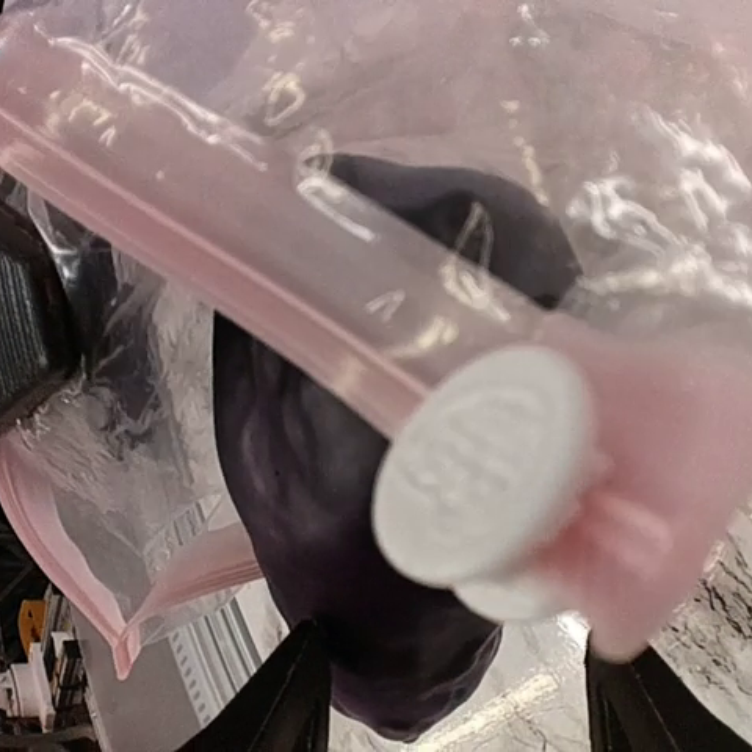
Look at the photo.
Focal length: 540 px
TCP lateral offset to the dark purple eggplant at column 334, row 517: left: 1.8 cm
